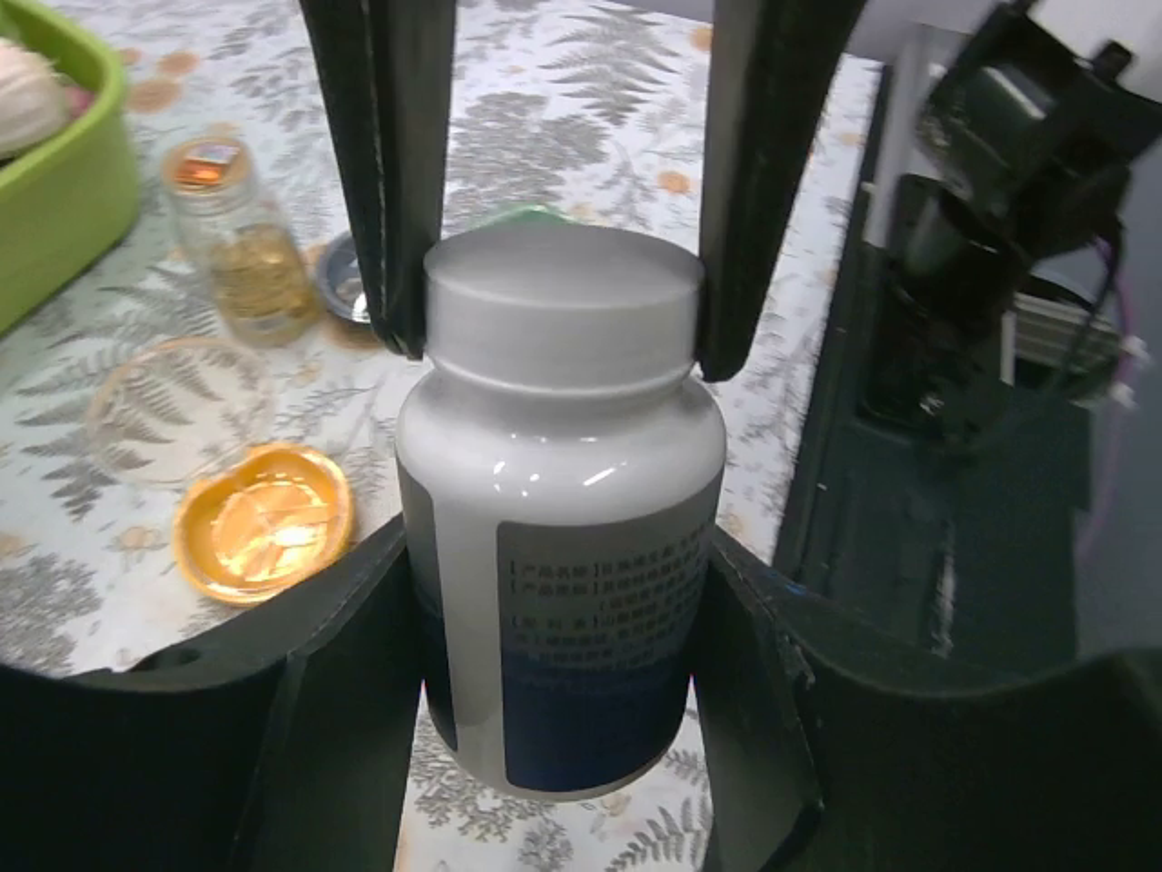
What's nearer the camera in this picture, the green dish near (69, 189) or the white pill bottle?
=> white pill bottle
Could a parallel gripper set to 0.02 m close around the white pill bottle? Answer yes or no.
=> No.
What is the real-world size of the white pill bottle at its longest? (in m) Number only.
=> 0.092
Let me check the distance from the white pill bottle near (563, 440) to the green dish near (69, 189). (in m) Number only.
=> 0.377
